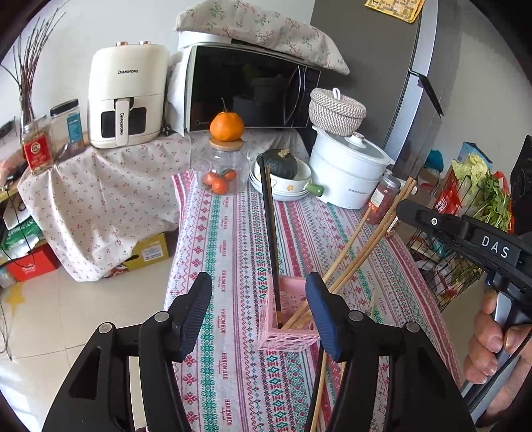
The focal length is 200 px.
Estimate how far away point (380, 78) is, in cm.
52.3
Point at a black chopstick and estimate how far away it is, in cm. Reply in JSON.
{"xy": [276, 278], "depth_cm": 22.3}
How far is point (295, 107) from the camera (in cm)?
62.2
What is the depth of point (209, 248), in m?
0.376
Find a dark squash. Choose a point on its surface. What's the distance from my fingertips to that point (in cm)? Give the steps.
Where the fingertips would meet: pixel (259, 277), depth: about 13.1 cm
Dark squash: pixel (281, 162), depth: about 47.9 cm
Ahead = object depth - fingertip depth = 47.9 - 13.1 = 34.8 cm
Right of the fingertips: about 5.3 cm
Down from the fingertips: about -18.5 cm
Total distance = sqrt(ahead^2 + right^2 + down^2) = sqrt(34.8^2 + 5.3^2 + (-18.5)^2) = 39.8 cm
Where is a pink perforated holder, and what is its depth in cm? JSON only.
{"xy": [272, 339], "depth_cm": 21.8}
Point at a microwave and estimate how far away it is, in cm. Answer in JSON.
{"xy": [265, 86], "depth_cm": 51.2}
